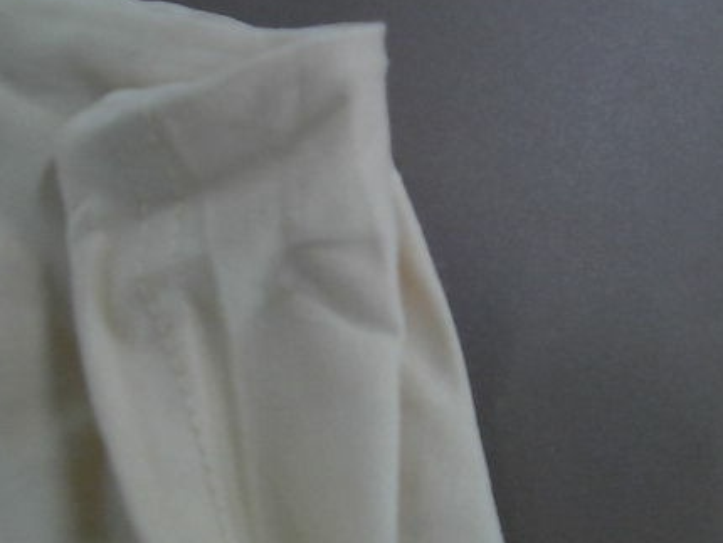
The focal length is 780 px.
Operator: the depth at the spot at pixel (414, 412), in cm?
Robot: 15.1 centimeters.
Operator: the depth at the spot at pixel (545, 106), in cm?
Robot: 17.8 centimeters.
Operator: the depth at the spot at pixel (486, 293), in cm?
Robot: 16.9 centimeters.
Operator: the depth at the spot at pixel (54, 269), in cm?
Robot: 14.8 centimeters.
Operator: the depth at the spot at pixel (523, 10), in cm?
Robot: 18.1 centimeters.
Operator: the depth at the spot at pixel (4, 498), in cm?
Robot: 14.3 centimeters.
